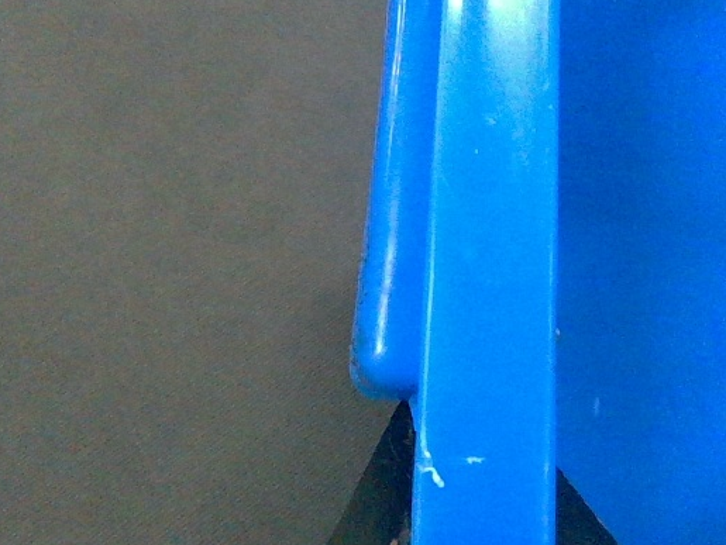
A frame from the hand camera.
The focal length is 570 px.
depth margin pixel (677, 193) over pixel (363, 379) ... 15.4 centimetres
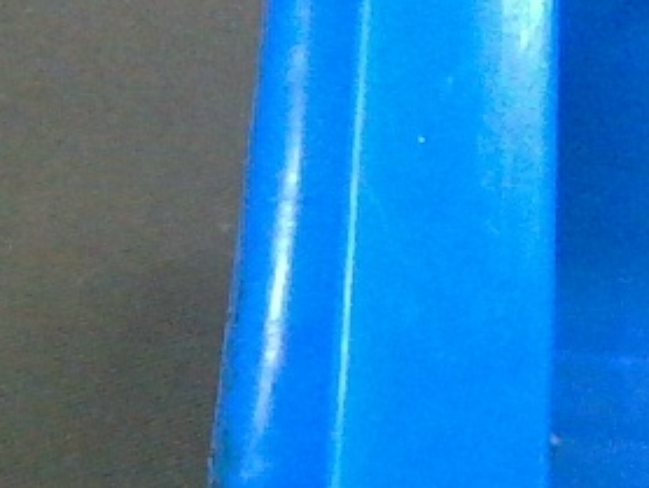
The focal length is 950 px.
depth margin pixel (108, 309) over pixel (372, 258) ... 29.4 centimetres
